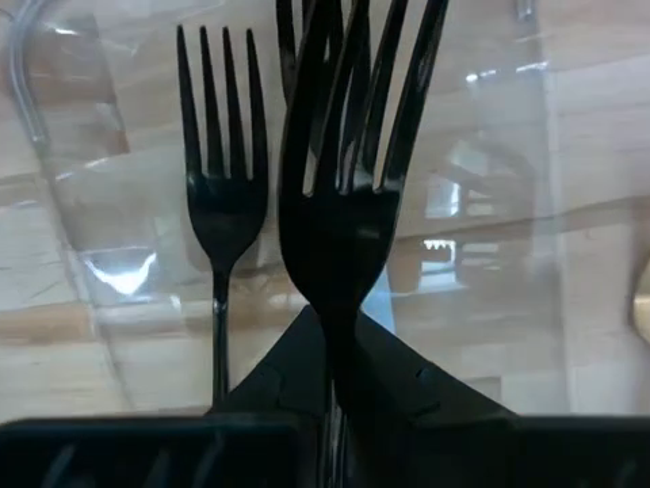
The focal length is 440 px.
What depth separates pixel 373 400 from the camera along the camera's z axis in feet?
0.236

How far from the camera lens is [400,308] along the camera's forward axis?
0.137m

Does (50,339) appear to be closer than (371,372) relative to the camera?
No

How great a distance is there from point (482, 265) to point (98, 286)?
122 mm

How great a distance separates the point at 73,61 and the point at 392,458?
0.130 meters

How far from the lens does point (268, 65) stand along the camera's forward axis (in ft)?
0.392

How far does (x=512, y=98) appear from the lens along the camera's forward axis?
120 mm

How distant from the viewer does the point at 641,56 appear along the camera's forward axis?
0.117 metres

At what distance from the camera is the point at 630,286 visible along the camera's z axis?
133 millimetres

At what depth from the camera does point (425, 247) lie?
0.131 metres

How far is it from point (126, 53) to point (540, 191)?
0.403 feet

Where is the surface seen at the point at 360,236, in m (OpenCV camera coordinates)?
(0.007, -0.002, 0.094)

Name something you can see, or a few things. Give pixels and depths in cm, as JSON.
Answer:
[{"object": "dark fork", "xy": [332, 204], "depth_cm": 9.2}]

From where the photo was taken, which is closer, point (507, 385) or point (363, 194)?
point (363, 194)

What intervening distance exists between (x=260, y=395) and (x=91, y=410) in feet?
0.409

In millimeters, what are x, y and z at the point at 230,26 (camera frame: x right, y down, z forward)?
(-26, -59, 117)

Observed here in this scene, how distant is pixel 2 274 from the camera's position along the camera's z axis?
14.0cm

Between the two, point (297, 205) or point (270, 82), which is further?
point (270, 82)
